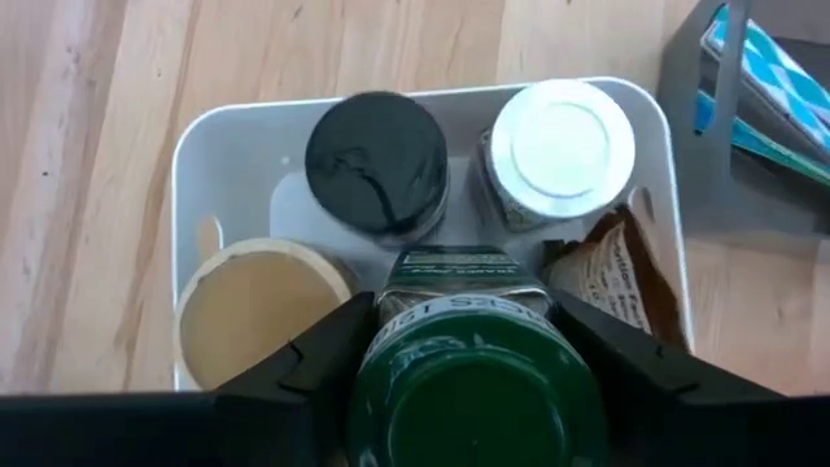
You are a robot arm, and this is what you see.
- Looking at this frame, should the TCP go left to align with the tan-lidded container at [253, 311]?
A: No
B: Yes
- B
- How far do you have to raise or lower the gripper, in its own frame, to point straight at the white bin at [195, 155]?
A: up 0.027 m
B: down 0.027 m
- A
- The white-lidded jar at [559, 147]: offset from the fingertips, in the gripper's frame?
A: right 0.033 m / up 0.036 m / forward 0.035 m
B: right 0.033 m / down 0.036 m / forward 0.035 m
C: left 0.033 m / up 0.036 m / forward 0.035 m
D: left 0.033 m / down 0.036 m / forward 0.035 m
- A
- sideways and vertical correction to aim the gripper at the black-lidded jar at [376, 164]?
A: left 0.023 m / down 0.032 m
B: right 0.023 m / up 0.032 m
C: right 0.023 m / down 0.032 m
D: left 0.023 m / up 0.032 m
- D
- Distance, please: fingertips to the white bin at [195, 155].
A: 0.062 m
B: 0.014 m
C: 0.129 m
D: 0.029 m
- C
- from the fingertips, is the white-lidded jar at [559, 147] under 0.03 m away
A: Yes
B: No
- B
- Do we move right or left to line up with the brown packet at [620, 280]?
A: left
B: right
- B
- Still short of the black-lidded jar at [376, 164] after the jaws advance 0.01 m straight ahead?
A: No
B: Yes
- B
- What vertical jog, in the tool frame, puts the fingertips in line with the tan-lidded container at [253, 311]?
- down 0.010 m
